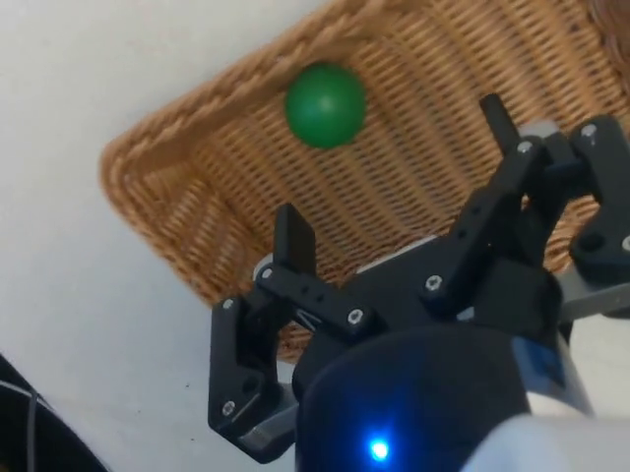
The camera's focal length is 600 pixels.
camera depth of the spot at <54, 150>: 40.1 centimetres.
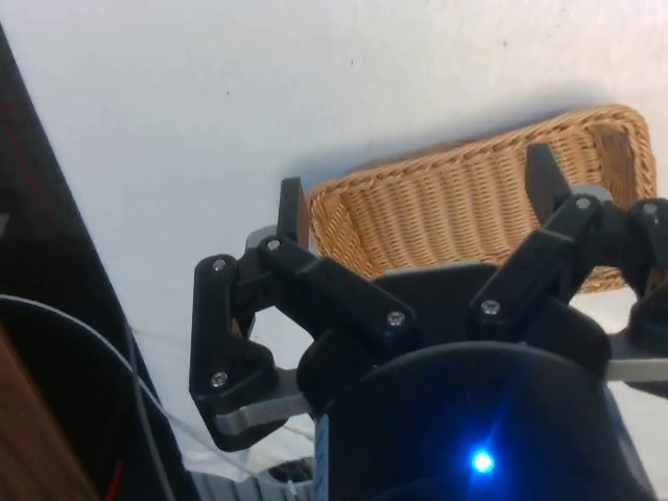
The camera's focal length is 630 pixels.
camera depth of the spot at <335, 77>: 55.1 centimetres.
